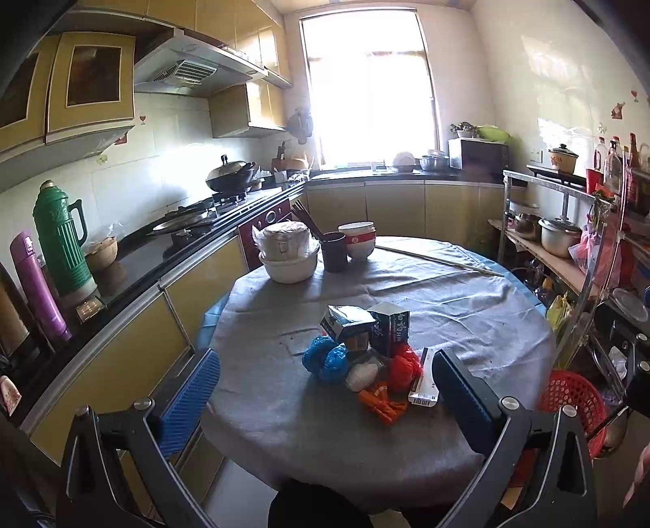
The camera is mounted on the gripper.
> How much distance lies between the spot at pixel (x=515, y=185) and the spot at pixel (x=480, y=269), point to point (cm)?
Approx. 138.0cm.
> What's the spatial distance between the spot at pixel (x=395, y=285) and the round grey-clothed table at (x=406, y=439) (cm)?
Approx. 42.1cm.
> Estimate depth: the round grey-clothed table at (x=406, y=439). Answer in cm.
Approx. 28.0cm.
